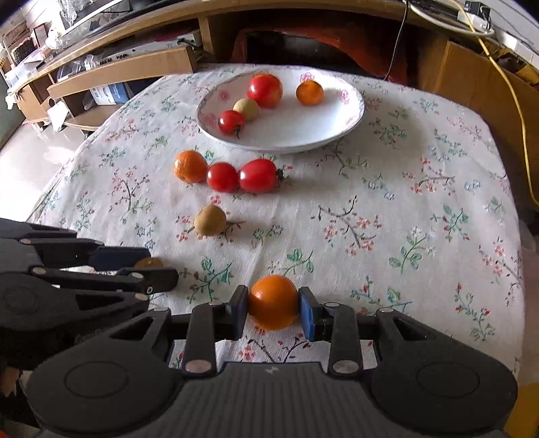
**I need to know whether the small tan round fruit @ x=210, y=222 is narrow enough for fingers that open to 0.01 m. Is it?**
no

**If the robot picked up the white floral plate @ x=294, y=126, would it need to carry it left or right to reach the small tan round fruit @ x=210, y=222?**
left

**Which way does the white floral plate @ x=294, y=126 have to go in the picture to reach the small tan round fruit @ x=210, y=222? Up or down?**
down

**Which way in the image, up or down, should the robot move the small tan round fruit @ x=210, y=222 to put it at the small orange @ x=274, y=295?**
down

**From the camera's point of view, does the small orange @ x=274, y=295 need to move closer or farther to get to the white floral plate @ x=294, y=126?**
farther

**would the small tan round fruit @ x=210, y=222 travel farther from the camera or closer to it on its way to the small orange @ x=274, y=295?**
closer

